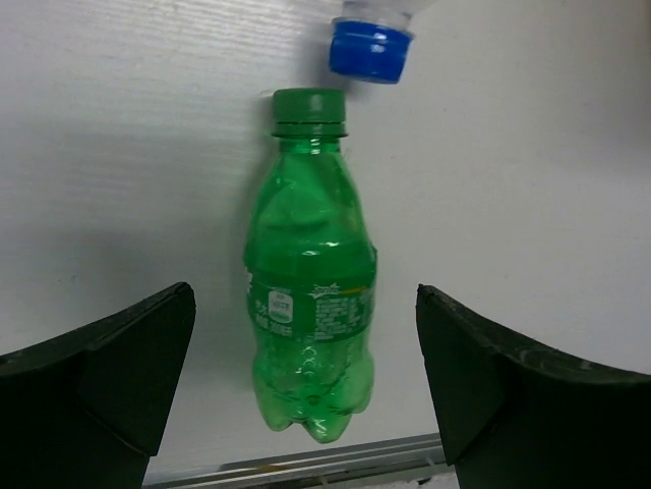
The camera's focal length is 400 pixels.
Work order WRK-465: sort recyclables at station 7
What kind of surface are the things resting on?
A smooth, pale surface

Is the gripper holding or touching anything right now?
No, the gripper's fingers are open and not touching anything.

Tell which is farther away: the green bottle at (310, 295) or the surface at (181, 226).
the surface at (181, 226)

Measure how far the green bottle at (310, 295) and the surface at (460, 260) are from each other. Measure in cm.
approx. 12.7cm

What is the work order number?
The work order number is WRK-465.

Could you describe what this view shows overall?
A green plastic bottle with a green cap lies on a pale surface, between two dark gripper fingers. Part of a second, clear bottle with a blue cap is visible at the top, and a metallic strip runs along the bottom edge.

